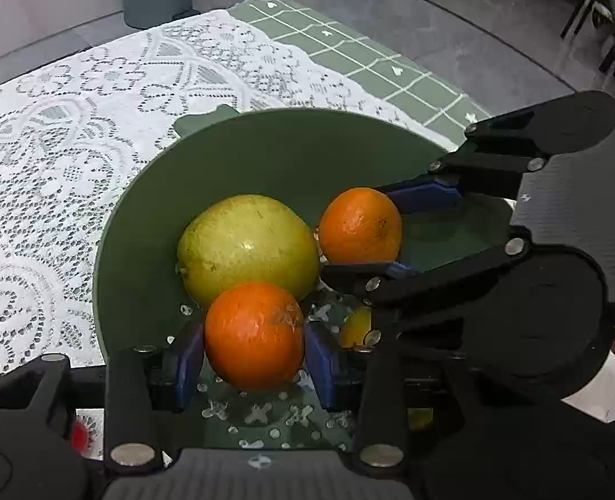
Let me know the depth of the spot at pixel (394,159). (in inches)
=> 9
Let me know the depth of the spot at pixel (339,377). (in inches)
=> 4
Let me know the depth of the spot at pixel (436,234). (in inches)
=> 9
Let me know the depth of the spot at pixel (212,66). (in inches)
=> 15
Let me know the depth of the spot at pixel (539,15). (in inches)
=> 92
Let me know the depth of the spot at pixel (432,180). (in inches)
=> 8
